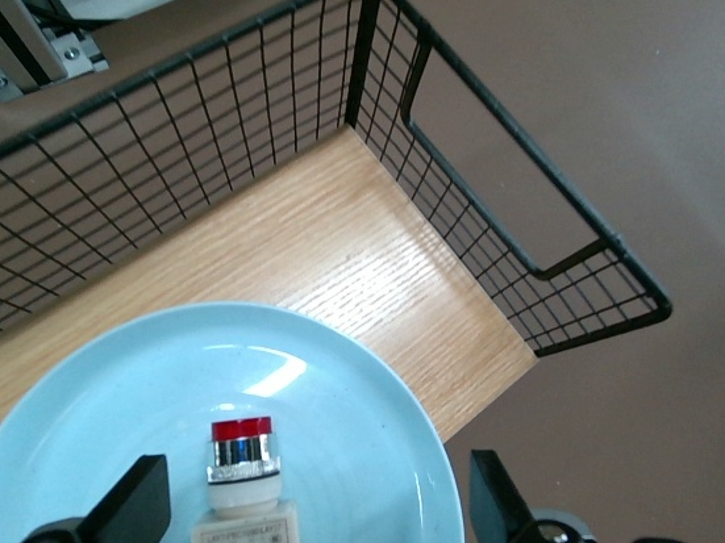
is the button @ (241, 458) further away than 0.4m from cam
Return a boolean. False
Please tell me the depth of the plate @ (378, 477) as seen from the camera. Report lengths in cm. 21.5cm.
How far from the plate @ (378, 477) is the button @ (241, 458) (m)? 0.060m.
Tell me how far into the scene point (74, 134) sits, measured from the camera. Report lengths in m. 0.417m.
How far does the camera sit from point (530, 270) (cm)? 21.2cm.
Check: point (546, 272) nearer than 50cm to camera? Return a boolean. True
